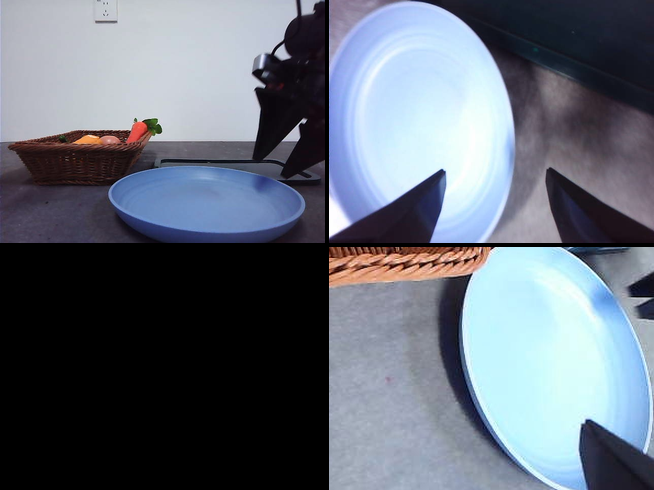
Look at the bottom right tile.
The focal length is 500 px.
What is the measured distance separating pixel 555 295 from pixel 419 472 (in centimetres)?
21.0

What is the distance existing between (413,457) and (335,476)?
5.1 centimetres

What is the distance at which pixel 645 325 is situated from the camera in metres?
0.529

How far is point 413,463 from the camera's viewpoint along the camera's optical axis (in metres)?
0.310

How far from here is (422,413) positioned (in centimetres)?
32.3

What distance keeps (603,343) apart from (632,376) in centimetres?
3.9

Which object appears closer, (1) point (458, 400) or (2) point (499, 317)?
(1) point (458, 400)

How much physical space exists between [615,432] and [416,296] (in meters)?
0.206

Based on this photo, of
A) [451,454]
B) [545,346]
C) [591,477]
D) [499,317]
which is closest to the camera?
[591,477]

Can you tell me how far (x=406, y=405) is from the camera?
1.040 feet

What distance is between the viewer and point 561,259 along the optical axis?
1.400ft

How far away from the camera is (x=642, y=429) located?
0.428m

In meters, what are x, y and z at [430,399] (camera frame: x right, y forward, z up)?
(-0.040, 0.330, -0.021)

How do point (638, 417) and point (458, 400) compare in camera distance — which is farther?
point (638, 417)

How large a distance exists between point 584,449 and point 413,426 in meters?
0.207

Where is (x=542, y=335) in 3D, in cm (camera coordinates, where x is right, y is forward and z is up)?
(4.2, 41.6, 2.8)

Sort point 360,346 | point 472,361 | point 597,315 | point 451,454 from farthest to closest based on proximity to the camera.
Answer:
point 597,315, point 472,361, point 451,454, point 360,346

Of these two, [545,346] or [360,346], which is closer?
[360,346]

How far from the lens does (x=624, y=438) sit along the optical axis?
0.428m

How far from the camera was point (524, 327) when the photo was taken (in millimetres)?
404

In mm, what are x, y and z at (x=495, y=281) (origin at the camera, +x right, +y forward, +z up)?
(3, 391, 69)

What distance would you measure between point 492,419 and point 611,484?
0.743 feet

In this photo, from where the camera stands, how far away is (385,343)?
0.319 meters
